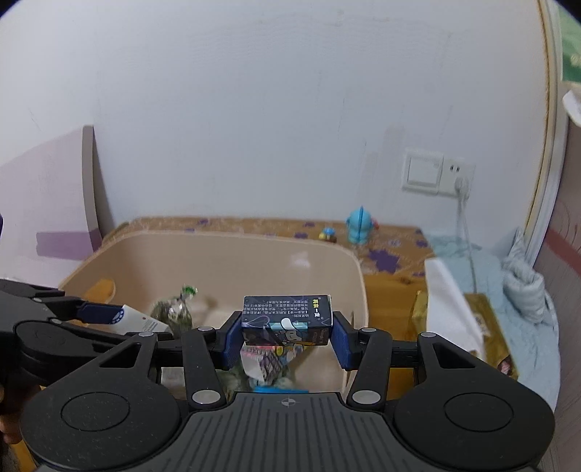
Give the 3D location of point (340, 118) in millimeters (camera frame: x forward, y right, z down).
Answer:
(490, 106, -278)

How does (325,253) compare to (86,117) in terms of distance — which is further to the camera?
(86,117)

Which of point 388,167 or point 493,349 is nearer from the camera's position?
point 493,349

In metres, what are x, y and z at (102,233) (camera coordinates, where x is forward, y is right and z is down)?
(0.728, -0.599, -0.075)

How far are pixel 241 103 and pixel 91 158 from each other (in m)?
0.453

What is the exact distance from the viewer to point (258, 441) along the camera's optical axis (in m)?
0.044

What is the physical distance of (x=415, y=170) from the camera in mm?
514

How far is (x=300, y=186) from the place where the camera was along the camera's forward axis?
579 millimetres

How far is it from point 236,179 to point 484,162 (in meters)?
0.577

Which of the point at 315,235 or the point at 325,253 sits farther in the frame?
the point at 315,235

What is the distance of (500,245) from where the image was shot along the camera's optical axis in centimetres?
56.1

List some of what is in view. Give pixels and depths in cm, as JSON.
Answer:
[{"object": "gold box", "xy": [487, 327], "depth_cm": 22.1}, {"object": "small dark blue carton", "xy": [287, 321], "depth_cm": 13.0}]

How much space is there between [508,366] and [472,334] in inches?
2.26

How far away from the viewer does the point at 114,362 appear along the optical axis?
70 millimetres

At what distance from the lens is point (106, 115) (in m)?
0.526

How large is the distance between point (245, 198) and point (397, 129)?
370mm

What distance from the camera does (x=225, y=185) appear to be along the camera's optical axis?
600mm

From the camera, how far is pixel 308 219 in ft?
2.017
